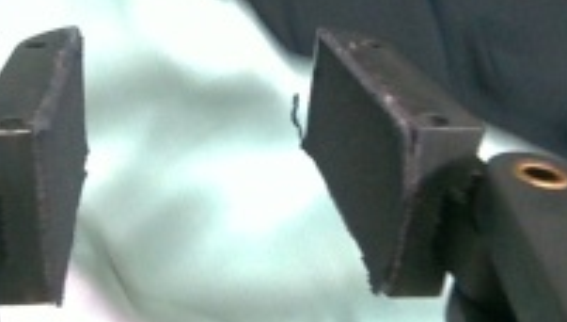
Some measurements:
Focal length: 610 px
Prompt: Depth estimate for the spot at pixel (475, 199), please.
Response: 8.6 cm

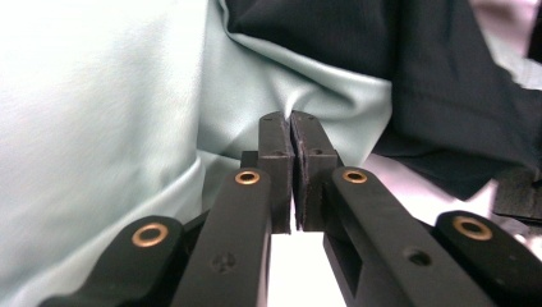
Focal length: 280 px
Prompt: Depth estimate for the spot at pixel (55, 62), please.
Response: 11.1 cm

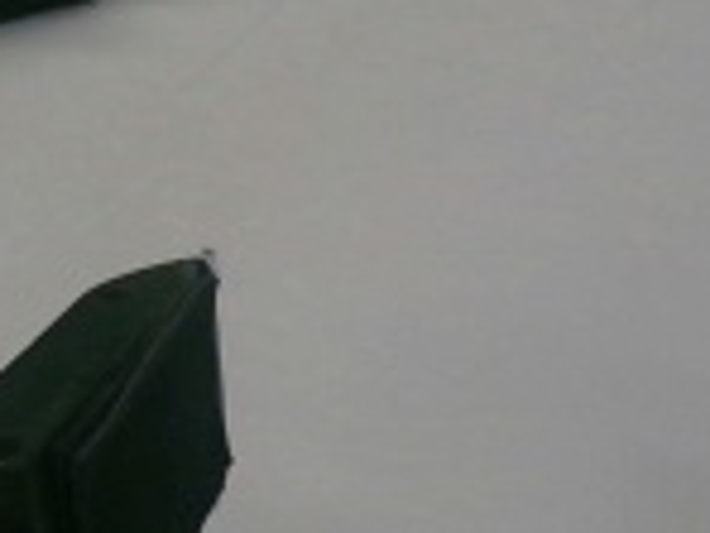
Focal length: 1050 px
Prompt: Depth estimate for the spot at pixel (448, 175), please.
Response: 24.7 cm

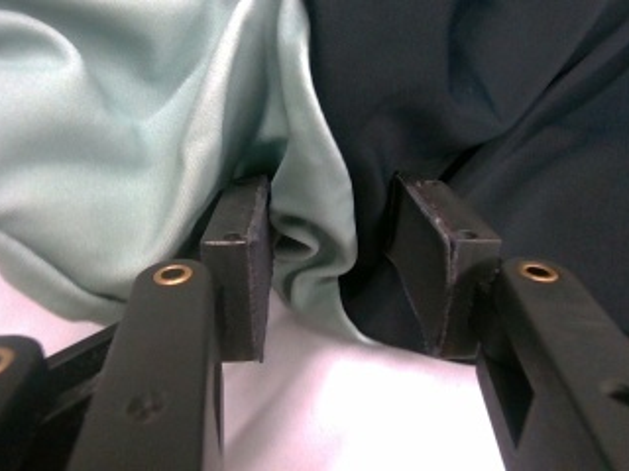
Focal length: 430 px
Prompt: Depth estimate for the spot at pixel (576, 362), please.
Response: 5.8 cm

